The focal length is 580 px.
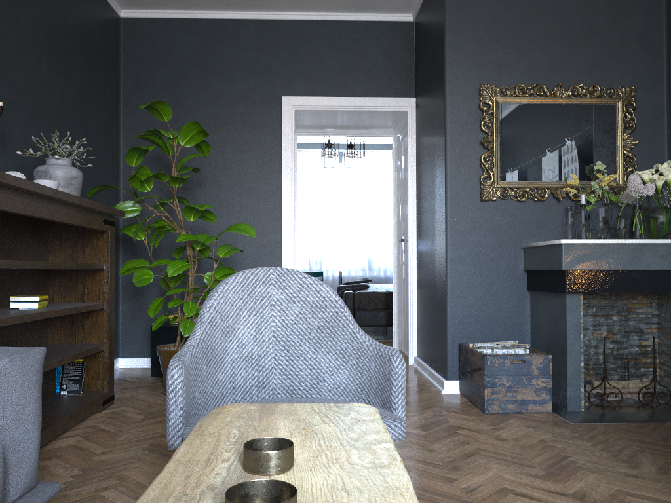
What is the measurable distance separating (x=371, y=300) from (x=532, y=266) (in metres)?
3.23

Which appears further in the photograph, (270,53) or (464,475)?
(270,53)

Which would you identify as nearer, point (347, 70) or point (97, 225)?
point (97, 225)

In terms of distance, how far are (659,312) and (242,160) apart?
10.9 ft

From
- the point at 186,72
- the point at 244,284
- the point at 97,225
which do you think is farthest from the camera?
the point at 186,72

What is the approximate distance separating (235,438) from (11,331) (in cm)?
268

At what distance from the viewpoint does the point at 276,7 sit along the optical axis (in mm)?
4845

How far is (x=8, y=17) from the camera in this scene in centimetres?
311

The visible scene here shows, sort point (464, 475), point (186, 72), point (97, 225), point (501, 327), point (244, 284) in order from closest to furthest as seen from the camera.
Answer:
point (244, 284), point (464, 475), point (97, 225), point (501, 327), point (186, 72)

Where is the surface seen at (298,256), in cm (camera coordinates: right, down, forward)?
(-60, -7, 943)

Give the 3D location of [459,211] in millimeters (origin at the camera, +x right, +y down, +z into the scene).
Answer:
(815, -323, 3833)

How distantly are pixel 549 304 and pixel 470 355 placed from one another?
0.57m

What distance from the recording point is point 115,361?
15.6ft

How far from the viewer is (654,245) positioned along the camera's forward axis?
326cm

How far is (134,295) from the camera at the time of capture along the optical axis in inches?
192

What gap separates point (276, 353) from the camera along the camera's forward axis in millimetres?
1803

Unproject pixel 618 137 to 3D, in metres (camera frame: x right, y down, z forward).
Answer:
(1.88, -0.82, 3.85)

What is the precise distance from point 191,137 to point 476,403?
242cm

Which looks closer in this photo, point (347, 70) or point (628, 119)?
point (628, 119)

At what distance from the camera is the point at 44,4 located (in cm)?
352

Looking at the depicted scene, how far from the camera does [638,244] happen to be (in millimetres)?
3258

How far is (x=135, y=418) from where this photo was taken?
10.4 ft

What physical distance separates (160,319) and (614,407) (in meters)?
2.80
